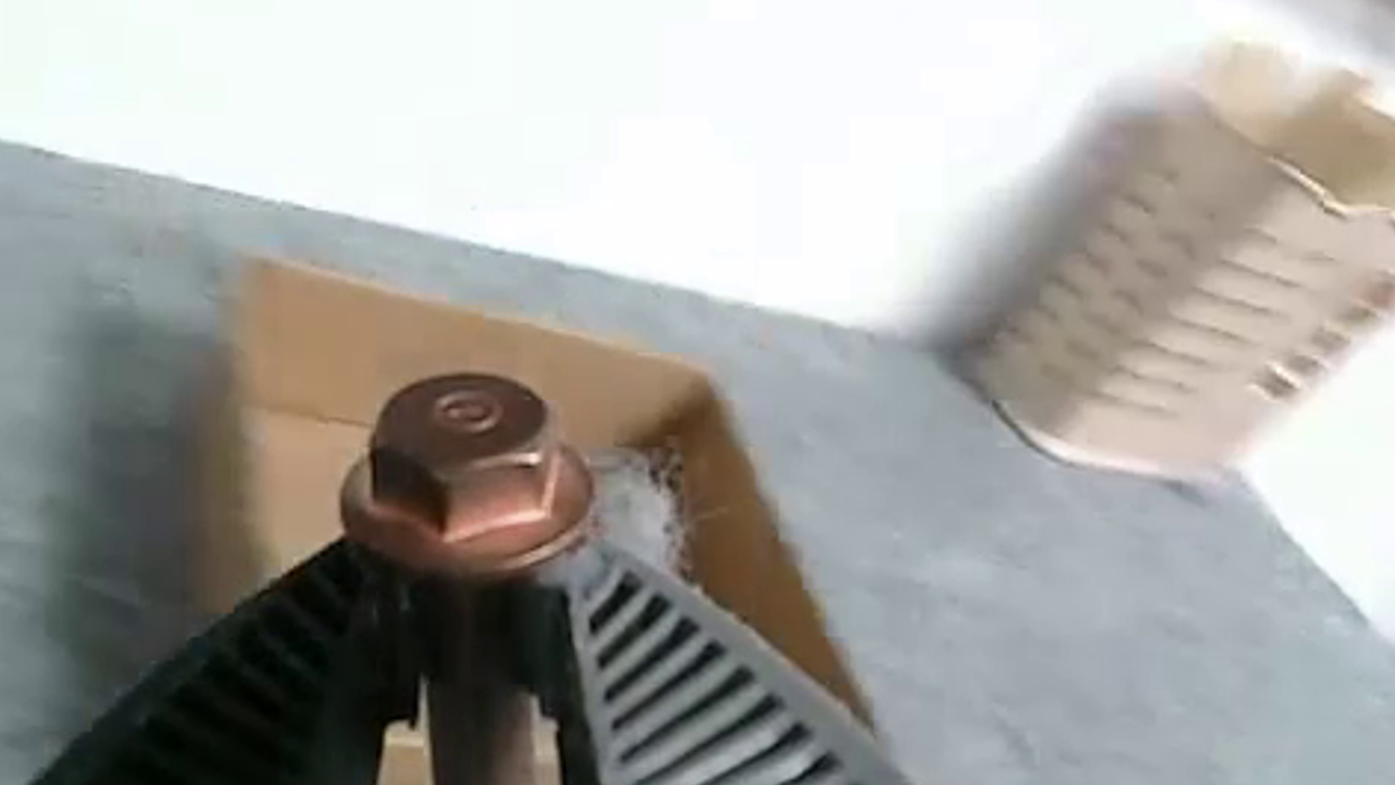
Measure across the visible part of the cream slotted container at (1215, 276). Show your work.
Real span ≈ 20.6 cm
Opposite edges: (1024, 438), (1379, 106)
Apparent span = sqrt((1379 - 1024)^2 + (438 - 106)^2) = 486 px
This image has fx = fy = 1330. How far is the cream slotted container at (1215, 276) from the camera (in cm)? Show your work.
Distance from the camera = focal length * real span / apparent span = 1330 * 20.6 / 486 = 56.4 cm
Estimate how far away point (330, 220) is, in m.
0.490
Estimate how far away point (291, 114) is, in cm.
45.9
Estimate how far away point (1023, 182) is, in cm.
58.5
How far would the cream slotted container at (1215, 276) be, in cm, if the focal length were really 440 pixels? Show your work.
Distance from the camera = focal length * real span / apparent span = 440 * 20.6 / 486 = 18.7 cm
